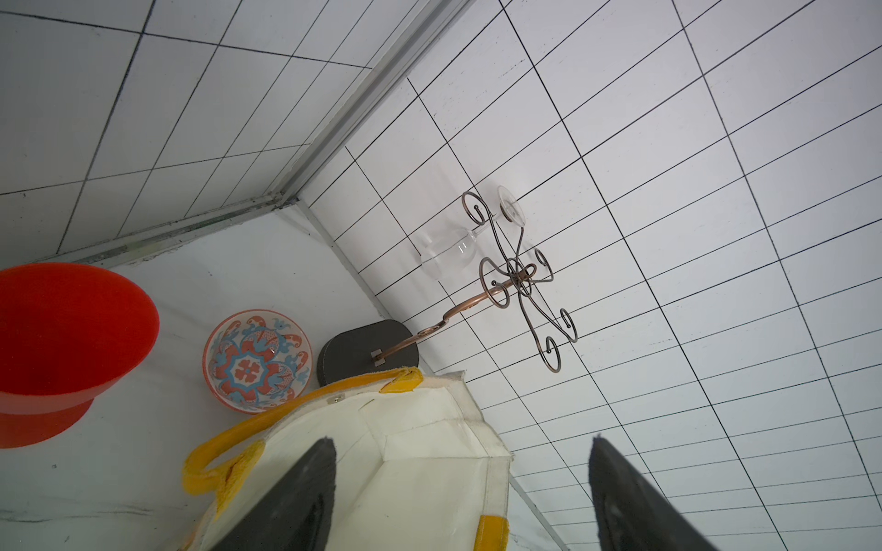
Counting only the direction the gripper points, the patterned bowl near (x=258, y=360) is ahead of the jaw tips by 25.8 centimeters.
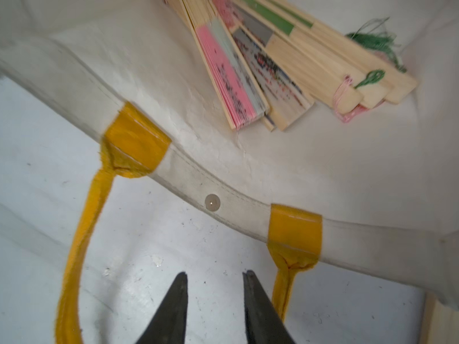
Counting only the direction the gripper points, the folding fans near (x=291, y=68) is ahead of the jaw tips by 14.6 centimeters.
